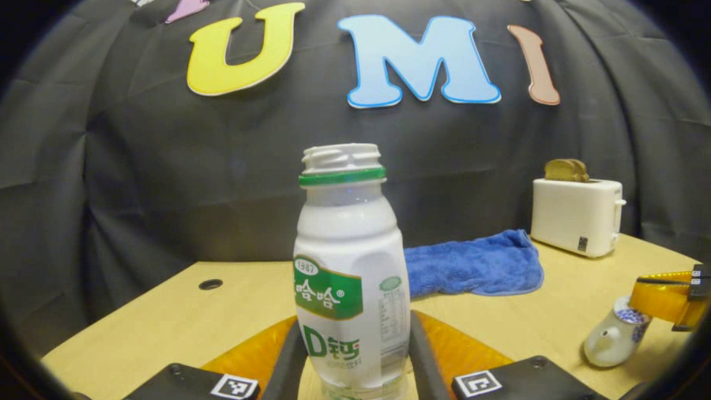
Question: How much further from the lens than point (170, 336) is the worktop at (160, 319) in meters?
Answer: Around 0.042 m.

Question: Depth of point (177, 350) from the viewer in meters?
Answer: Around 0.225 m.

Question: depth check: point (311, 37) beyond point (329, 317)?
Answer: Yes.

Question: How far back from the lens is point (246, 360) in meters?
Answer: Around 0.081 m.

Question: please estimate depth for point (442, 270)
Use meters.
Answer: Around 0.390 m.

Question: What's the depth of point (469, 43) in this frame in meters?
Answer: Around 0.489 m.

